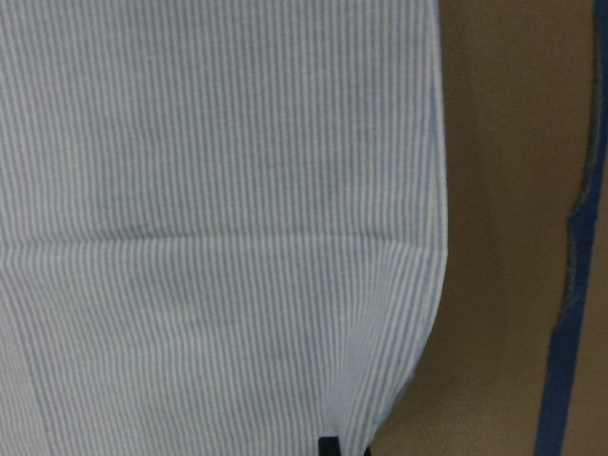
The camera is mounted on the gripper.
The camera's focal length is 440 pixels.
> I need to know: is the point at 268,50 over 110 mm from the camera?
yes
> I need to know: is the point at 427,427 over 100 mm from the camera?
yes
> I need to know: is the point at 394,384 over 300 mm from the camera?
no
> I need to know: is the point at 85,257 over 270 mm from the camera?
no
> I need to know: is the point at 455,86 over 72 mm from the camera?
yes
> I need to know: is the point at 70,441 over 80 mm from the camera?
yes
